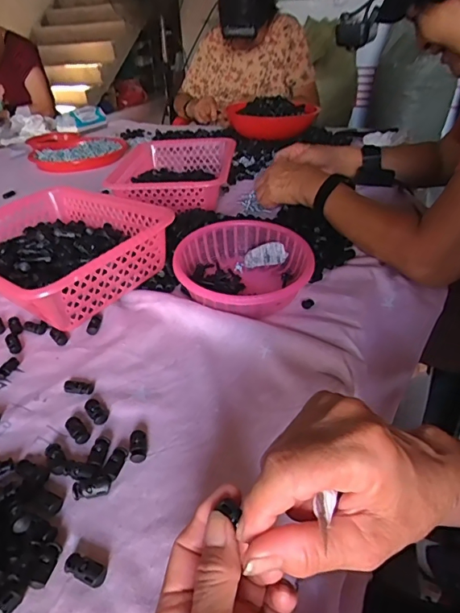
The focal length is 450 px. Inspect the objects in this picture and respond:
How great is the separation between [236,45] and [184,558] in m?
1.326

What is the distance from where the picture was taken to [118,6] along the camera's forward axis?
2.188 m

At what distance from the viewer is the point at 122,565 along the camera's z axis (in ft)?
0.986

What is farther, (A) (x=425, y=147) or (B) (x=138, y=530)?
(A) (x=425, y=147)

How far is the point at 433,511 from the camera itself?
233 mm

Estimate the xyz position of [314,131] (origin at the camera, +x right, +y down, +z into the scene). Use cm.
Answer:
(19.4, -40.1, 104.5)

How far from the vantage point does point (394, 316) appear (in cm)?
59.0

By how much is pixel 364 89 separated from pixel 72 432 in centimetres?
193.1

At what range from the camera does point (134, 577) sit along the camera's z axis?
294 mm

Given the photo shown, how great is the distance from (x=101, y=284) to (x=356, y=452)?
374mm

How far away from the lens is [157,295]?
1.813 feet

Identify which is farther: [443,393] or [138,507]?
[443,393]

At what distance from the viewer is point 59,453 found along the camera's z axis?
373mm

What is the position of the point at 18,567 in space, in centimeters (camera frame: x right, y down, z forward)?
(-13.9, 17.2, 29.1)

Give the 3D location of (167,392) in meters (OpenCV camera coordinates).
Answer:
(-0.061, 0.084, 0.437)

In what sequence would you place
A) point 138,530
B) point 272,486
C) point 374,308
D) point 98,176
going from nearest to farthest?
point 272,486 → point 138,530 → point 374,308 → point 98,176

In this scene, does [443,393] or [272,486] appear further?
[443,393]

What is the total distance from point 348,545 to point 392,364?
38.5 centimetres

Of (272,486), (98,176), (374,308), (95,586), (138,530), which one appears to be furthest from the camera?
(98,176)

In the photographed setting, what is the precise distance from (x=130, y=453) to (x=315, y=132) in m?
0.898

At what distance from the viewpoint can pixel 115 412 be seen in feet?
1.359

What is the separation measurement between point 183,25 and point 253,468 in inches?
104.24

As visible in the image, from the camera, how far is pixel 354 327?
502 mm
